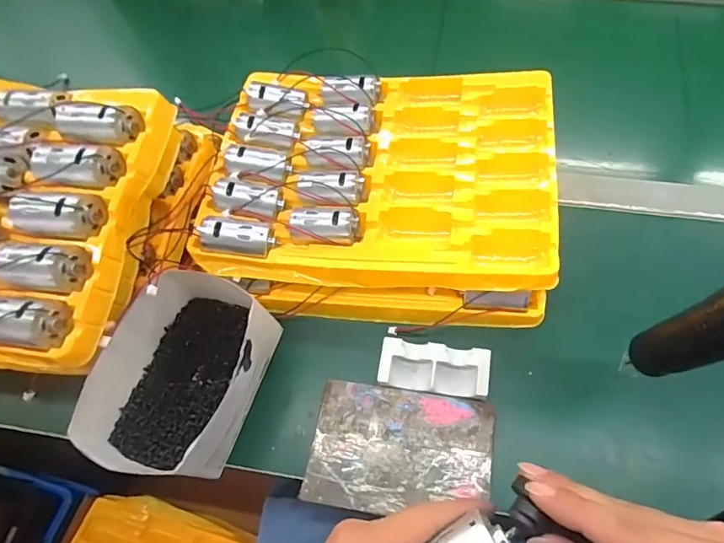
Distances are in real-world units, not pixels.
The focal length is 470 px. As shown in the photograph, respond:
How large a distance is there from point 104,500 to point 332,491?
2.097 ft

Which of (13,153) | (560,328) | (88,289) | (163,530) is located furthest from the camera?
(163,530)

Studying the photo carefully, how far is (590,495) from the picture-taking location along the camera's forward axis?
20.6 cm

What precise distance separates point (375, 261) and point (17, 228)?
11.08 inches

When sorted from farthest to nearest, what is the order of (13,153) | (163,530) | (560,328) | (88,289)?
(163,530) > (560,328) > (13,153) > (88,289)

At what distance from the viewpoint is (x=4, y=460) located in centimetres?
92.8

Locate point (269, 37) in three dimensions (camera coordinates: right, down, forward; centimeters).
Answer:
(-15.2, -39.3, 81.6)

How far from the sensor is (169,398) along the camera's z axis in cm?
43.3

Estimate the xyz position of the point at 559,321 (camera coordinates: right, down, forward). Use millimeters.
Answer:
(212, 54, 490)

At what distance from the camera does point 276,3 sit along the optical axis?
2.583ft

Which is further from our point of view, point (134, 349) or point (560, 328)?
point (560, 328)

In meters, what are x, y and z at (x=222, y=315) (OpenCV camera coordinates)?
(-0.128, 0.041, 0.456)

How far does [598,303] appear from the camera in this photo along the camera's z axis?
48.0 cm

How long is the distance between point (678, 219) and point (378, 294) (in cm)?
30.4

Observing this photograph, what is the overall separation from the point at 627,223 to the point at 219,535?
2.690 feet

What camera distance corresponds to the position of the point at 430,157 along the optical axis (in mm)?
472

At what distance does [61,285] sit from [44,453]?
2.499 ft

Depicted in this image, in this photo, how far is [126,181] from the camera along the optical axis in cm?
40.1

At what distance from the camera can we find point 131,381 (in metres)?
0.43

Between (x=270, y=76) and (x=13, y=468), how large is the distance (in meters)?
0.87

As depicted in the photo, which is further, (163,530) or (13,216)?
(163,530)

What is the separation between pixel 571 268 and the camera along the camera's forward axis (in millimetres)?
488
